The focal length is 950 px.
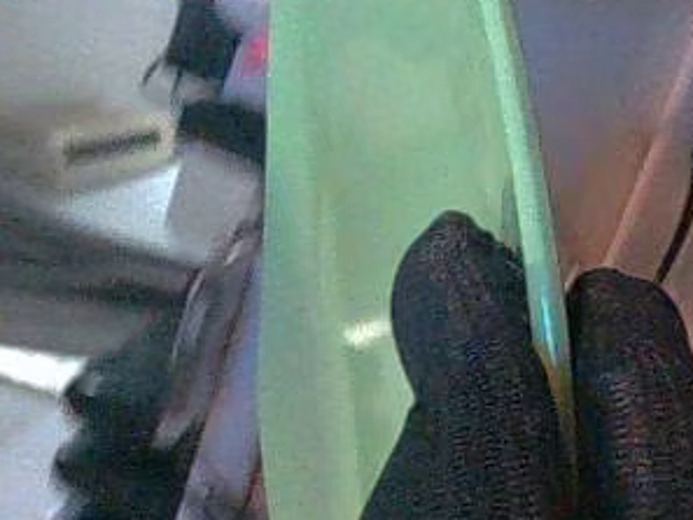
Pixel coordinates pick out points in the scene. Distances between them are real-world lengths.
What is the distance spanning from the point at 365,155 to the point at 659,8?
0.378 meters

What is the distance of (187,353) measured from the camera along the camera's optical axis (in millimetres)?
539

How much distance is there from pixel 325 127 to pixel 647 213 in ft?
1.228

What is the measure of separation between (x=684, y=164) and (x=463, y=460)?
1.615 ft

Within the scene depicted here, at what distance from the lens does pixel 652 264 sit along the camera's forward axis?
53.1 cm

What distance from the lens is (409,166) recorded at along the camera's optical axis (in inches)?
6.93

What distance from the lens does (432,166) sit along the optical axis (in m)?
0.169

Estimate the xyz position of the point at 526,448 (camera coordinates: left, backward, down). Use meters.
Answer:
(-0.013, -0.067, 0.014)

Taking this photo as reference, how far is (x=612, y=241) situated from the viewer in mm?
547

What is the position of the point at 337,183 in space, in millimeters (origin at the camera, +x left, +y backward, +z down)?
(2, -202, -16)

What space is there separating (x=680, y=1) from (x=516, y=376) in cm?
48.7

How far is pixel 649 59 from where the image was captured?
515 millimetres

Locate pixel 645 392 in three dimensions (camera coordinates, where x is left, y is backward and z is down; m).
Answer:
(-0.023, -0.070, 0.010)

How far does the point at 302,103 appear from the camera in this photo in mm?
210

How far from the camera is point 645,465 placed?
0.212 ft

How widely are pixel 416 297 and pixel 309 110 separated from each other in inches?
4.91

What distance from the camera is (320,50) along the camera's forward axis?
198 millimetres
